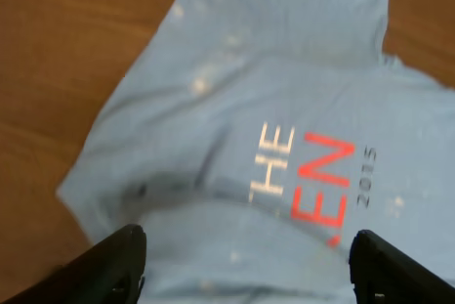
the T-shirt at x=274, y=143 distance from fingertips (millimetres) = 211
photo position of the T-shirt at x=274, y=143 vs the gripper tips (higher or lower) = higher
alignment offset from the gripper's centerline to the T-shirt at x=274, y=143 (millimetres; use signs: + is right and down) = (23, 74)
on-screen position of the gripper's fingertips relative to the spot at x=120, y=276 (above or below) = above
